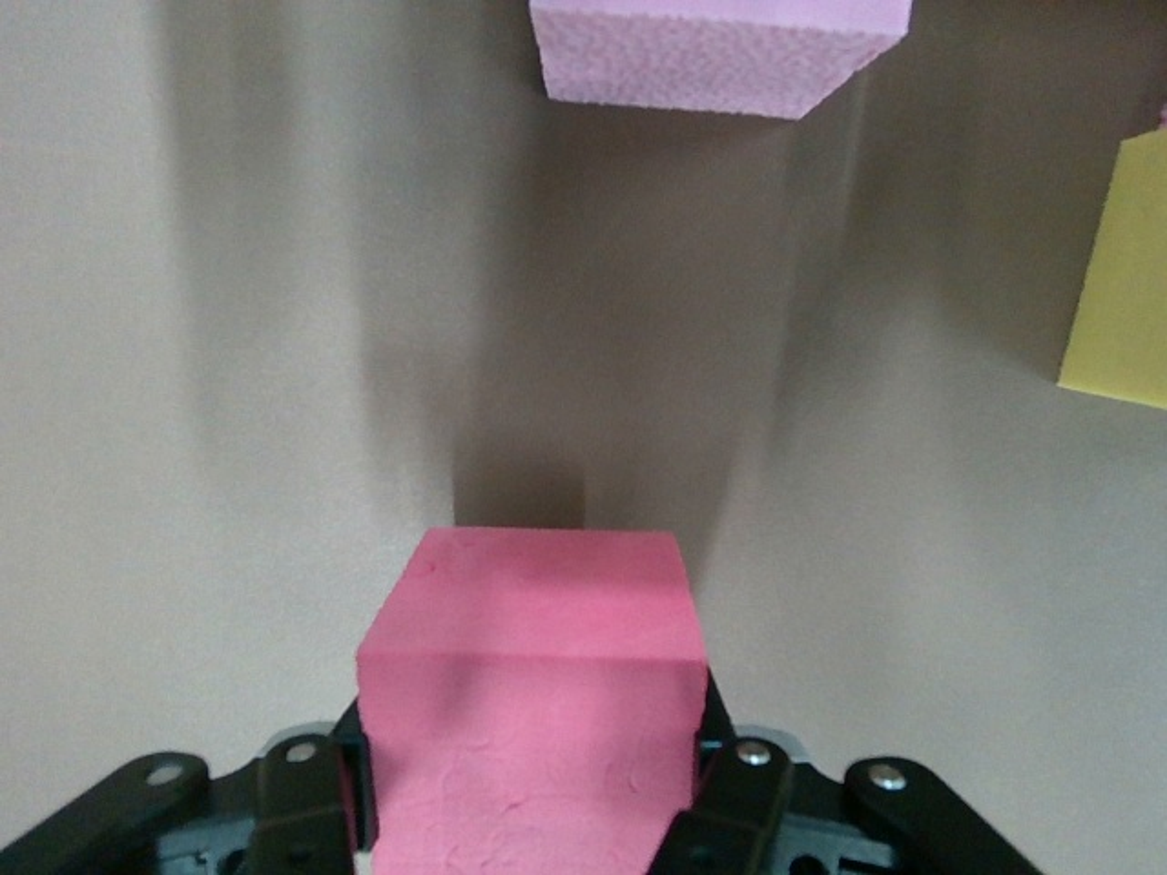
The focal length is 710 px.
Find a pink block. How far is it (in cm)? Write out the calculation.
Location: (712, 44)
Edges: (540, 60), (874, 60)
Size in pixels = 874 - 540 = 334 px
Physical size ~ 6.1 cm
Distance = focal length * physical size / size in pixels = 710 * 6.1 / 334 = 13.0 cm
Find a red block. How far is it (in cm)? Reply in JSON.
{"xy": [531, 677], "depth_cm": 11.6}
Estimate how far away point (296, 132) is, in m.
0.167
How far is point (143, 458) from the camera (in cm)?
18.6
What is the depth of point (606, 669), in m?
0.116
